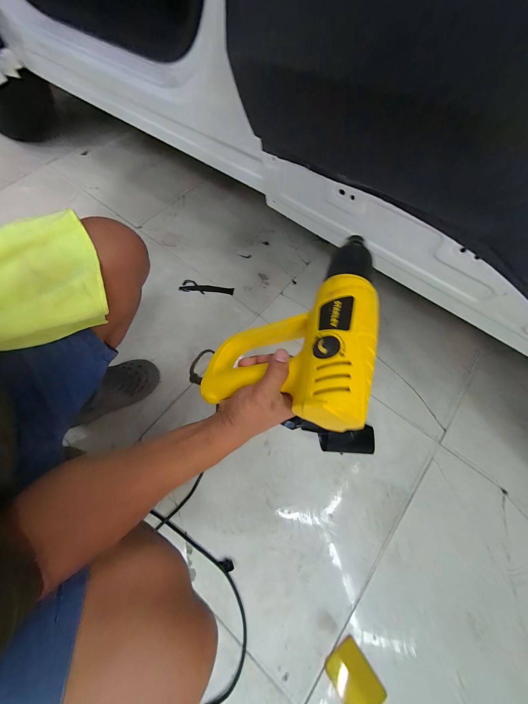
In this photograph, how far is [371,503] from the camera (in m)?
0.59

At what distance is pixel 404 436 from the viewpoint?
25.68 inches

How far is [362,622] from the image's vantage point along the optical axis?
20.74 inches

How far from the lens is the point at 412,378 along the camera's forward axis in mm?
710

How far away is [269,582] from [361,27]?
0.94 m

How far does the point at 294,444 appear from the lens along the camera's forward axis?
25.12 inches

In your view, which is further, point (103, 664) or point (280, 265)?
point (280, 265)

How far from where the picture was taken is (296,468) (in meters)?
0.61

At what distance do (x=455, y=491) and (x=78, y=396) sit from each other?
2.740 feet

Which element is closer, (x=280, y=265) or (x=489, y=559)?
(x=489, y=559)

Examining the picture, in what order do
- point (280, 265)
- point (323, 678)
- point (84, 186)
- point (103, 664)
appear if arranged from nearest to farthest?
1. point (103, 664)
2. point (323, 678)
3. point (280, 265)
4. point (84, 186)

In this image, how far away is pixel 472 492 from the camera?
0.60m

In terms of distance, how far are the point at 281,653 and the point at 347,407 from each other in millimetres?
613

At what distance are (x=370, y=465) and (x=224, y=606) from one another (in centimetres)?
43.5

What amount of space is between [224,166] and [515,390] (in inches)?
35.67

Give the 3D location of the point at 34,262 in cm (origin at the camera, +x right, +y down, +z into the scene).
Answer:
(-31.0, -12.0, 33.8)

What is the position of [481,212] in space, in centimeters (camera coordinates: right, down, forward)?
(41.2, -26.4, 47.3)

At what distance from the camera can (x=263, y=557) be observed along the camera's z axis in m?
0.56

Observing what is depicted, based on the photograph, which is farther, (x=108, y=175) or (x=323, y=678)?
(x=108, y=175)

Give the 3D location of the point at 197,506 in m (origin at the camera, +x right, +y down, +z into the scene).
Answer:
(-0.156, 0.365, 0.589)

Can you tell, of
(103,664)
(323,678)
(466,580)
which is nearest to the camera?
(103,664)

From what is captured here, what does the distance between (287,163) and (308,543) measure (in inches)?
30.12

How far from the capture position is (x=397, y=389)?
2.295 feet
